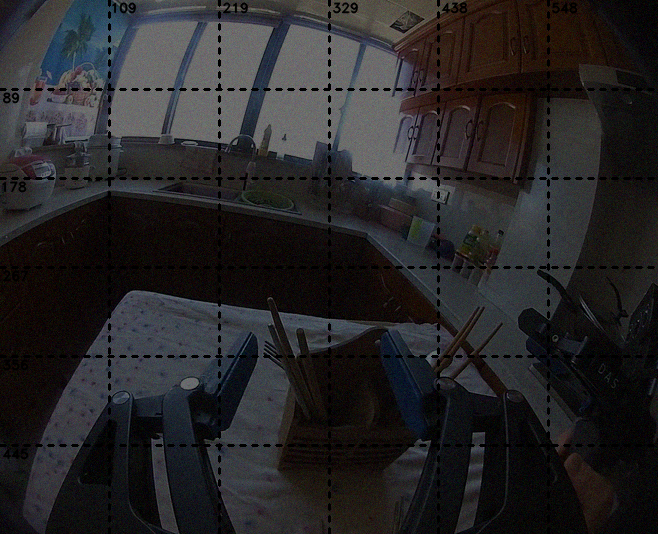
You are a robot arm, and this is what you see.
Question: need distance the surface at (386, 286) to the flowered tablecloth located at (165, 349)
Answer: 86.6 cm.

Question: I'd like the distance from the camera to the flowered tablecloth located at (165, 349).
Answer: 34.1 cm.

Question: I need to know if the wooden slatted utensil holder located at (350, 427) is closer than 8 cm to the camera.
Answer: No.

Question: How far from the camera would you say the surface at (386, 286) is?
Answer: 102.3 cm.

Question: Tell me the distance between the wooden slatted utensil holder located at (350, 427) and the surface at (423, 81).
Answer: 163.9 cm.

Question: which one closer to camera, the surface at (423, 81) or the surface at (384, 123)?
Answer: The surface at (423, 81).

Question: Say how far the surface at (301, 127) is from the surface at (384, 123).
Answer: 66.7 cm.

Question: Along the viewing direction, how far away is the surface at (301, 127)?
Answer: 165.3 cm.

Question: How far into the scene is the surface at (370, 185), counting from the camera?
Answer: 158.5 cm.

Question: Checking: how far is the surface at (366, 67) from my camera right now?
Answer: 151.4 cm.

